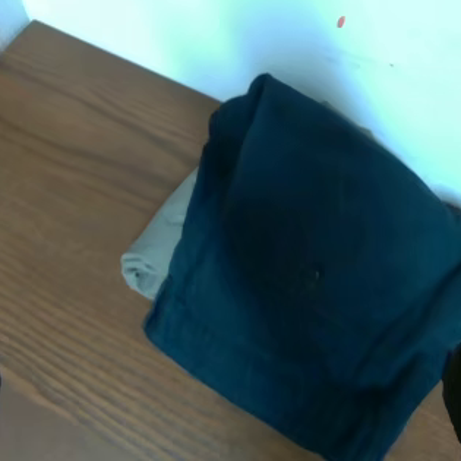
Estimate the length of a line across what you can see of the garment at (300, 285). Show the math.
Real size ≈ 24.8 cm
Opposite edges: (226, 398), (388, 154)
Size in the image = √((388 − 226)² + (398 − 154)²) = 293 px
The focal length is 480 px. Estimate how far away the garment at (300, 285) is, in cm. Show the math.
Depth = focal length × real size / size in the image = 480 × 24.8 / 293 = 40.6 cm
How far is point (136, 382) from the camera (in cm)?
41.3
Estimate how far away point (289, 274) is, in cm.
38.4
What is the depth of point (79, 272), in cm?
45.1
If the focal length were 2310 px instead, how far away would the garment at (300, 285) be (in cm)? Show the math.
Depth = focal length × real size / size in the image = 2310 × 24.8 / 293 = 195.5 cm
